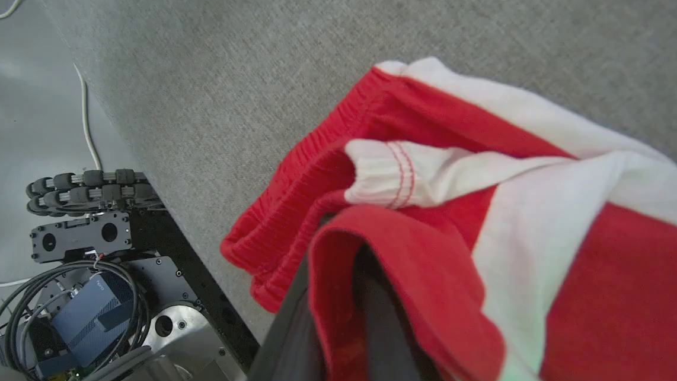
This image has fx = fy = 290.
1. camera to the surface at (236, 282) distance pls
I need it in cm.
The surface at (236, 282) sits about 15.8 cm away.
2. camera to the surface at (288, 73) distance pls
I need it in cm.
The surface at (288, 73) sits about 15.0 cm away.
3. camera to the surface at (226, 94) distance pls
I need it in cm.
The surface at (226, 94) sits about 16.7 cm away.
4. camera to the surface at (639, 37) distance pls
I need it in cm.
The surface at (639, 37) sits about 9.7 cm away.
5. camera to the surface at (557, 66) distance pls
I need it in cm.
The surface at (557, 66) sits about 10.6 cm away.
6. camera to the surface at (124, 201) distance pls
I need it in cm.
The surface at (124, 201) sits about 37.4 cm away.
